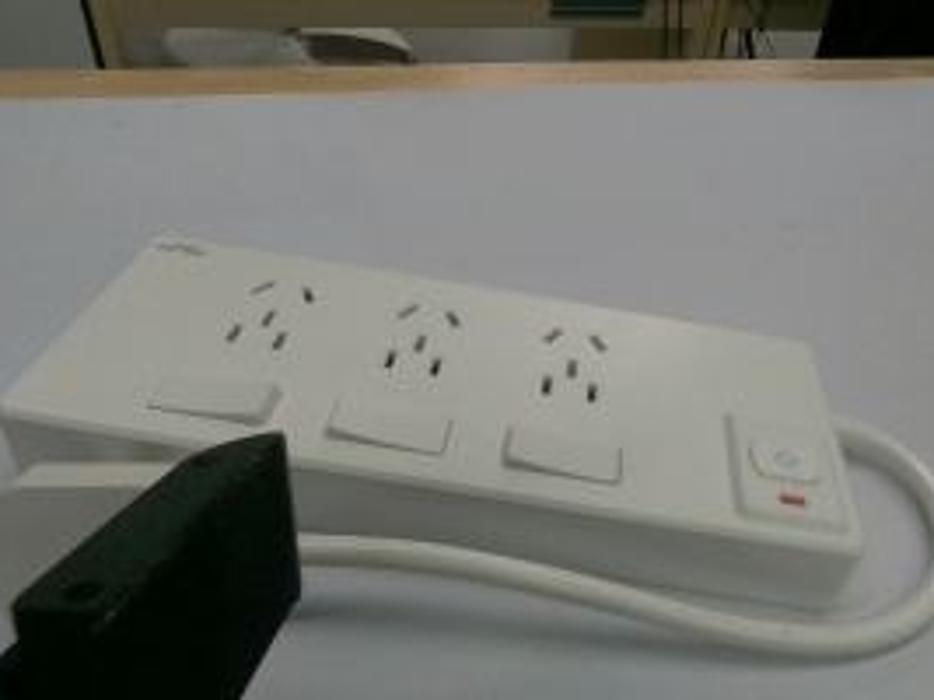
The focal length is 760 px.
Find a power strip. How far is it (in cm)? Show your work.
Location: (582, 439)
Edge pixels: (45, 352), (843, 483)
Size in the image = sqrt((843 - 45)**2 + (483 - 352)**2) = 809 px
Actual size ~ 20.9 cm
Distance from the camera = focal length * actual size / size in the image = 760 * 20.9 / 809 = 19.6 cm
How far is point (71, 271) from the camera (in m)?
0.262
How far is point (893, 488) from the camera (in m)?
0.235
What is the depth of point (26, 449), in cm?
18.5
